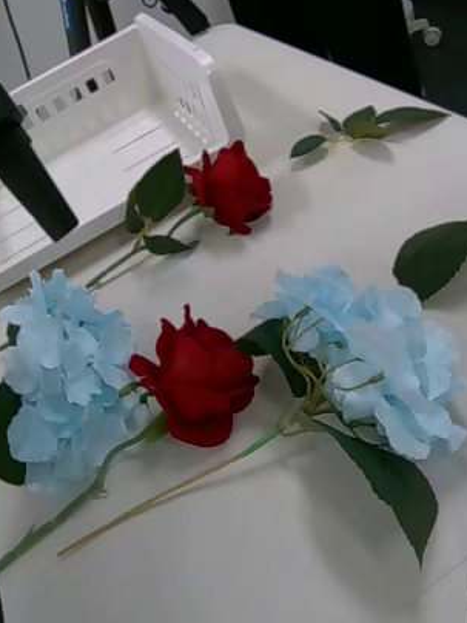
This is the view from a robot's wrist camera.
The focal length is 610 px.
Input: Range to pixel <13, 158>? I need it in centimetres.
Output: It's roughly 31.1 cm from the lens.
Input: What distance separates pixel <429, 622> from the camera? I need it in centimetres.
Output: Depth: 31.8 cm.
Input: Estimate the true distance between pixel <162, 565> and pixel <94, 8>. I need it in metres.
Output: Around 0.958 m, point to point.
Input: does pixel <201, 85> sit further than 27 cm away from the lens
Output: yep
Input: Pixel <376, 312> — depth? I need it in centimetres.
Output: The depth is 36.3 cm.
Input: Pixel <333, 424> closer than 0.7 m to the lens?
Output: yep
